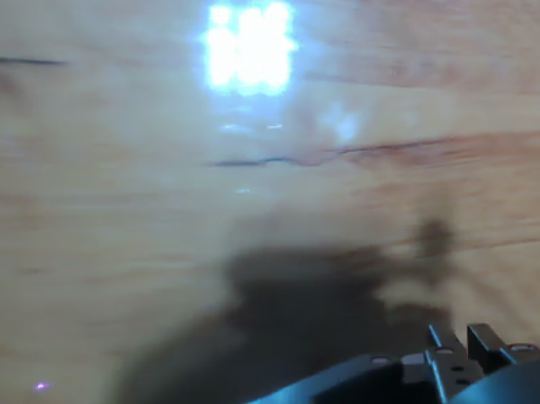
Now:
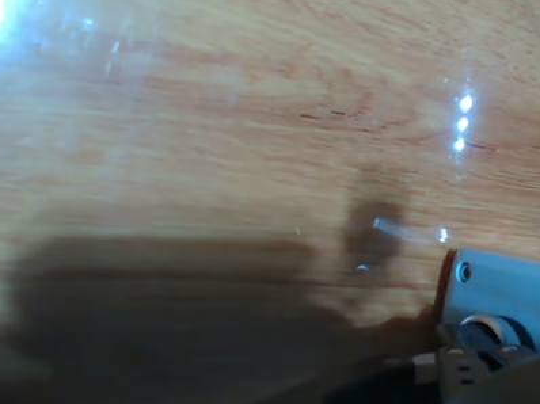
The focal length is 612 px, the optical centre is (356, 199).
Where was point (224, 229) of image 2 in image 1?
out of view
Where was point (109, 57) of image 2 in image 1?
[524, 142]
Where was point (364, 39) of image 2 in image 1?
out of view
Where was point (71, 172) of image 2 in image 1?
[514, 195]
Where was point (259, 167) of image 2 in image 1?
out of view
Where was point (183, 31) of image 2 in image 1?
out of view
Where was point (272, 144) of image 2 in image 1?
out of view
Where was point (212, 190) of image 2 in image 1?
out of view
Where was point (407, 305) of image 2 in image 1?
out of view
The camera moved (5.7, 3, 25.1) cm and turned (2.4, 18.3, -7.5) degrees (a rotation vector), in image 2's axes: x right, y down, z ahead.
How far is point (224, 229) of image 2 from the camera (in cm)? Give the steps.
In image 1: out of view, so can't triangulate
Depth by eye ≈ 21.3 cm
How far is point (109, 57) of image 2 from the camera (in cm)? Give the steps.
In image 1: (524, 142)
Lens distortion: small
Without the rotation = (524, 142) rotated by (-2.4, -18.3, 7.5) degrees = (329, 178)
Parallax in x = 329 - 109 = 220 px
Pixels from centre = 329 - 356 = -27 px
Depth = (focal length * move right - pixels from centre * move ahead) / parallax = (612 * 5.7 - (-27) * 25.1) / 220 = (3488.4 - (-677.7)) / 220 = 4166.1 / 220 = 18.9 cm
